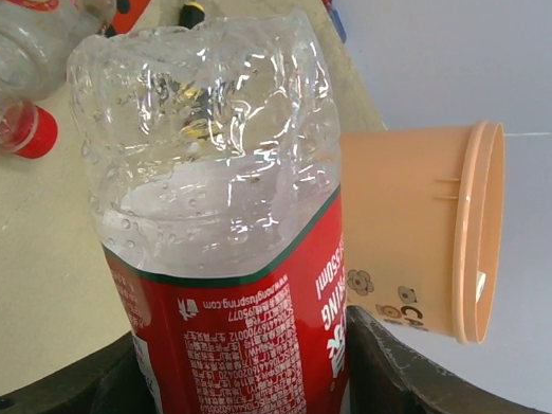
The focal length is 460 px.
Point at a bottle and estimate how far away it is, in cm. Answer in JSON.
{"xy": [204, 111], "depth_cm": 8.4}
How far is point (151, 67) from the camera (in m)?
0.085
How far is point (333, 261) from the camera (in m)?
0.096
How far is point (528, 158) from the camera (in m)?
0.856
